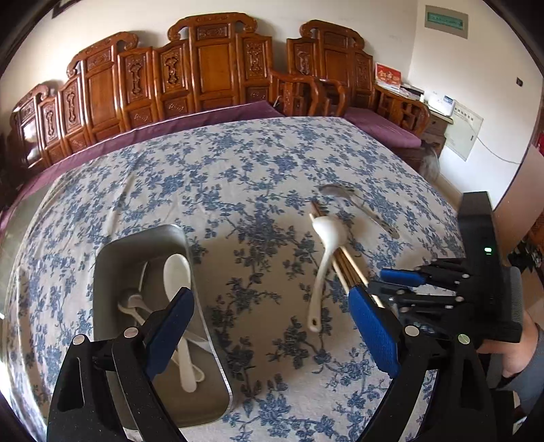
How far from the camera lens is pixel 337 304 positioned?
0.22 metres

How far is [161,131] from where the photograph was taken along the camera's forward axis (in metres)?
0.83

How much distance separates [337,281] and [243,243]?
12.8cm

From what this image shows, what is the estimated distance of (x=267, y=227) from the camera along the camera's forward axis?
294 millimetres

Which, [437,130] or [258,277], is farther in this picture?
[437,130]

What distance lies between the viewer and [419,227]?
30.9 cm

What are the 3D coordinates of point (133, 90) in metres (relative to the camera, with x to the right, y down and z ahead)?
(-0.777, -0.752, 0.817)

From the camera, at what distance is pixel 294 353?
17.8cm

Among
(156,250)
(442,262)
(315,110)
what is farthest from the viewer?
(315,110)

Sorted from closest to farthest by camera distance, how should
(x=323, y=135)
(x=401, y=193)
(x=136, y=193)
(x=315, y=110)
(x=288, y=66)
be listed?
(x=136, y=193) → (x=401, y=193) → (x=323, y=135) → (x=315, y=110) → (x=288, y=66)

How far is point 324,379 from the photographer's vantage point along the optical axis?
15.8cm

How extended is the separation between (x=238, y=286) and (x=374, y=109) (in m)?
1.61

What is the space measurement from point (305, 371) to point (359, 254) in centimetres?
16.9

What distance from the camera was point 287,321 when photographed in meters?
0.20

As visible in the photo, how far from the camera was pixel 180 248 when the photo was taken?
0.791ft

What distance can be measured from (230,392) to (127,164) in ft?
1.74

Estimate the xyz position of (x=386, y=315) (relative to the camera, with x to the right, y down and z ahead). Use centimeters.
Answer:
(5.3, 4.3, 7.9)

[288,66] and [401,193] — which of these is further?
[288,66]

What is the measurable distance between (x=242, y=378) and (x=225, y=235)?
184 mm

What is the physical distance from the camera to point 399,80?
119.3 cm

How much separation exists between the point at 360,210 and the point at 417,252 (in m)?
0.12

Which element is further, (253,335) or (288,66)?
(288,66)

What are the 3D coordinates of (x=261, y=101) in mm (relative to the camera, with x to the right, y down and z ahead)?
(-63, -715, 1103)
